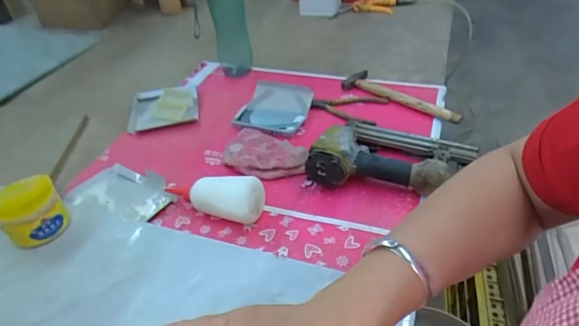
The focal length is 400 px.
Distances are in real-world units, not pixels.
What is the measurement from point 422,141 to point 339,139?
0.145 m

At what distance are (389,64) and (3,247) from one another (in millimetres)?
811

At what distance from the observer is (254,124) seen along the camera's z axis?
29.40 inches

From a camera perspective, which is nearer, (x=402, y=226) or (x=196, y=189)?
(x=402, y=226)

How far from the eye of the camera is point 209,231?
566 mm

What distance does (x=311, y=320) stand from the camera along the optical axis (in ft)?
0.934

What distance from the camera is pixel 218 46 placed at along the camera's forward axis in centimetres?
104.5

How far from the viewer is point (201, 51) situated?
1.056 meters

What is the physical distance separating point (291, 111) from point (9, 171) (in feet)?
1.777

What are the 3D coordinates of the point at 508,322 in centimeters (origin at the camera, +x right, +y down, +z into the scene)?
(44.9, 32.7, 81.7)

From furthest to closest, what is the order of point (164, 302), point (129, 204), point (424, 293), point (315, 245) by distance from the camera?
point (129, 204)
point (315, 245)
point (164, 302)
point (424, 293)

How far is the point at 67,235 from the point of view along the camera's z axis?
1.783 feet

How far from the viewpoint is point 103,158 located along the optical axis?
722 millimetres

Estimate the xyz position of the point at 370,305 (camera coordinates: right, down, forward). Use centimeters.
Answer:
(5.8, 10.2, 28.5)

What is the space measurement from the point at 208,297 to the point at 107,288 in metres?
0.122

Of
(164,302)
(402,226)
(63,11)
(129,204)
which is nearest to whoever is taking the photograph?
(402,226)

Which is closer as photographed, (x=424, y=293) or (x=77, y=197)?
(x=424, y=293)

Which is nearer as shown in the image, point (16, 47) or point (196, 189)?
point (196, 189)

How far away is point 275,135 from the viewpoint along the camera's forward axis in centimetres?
73.0

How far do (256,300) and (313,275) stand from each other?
7.3 cm

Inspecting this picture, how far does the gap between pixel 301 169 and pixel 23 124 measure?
60.0 cm

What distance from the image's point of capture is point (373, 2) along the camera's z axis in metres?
1.211

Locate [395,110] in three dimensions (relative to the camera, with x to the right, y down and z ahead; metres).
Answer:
(0.204, -0.101, 0.767)
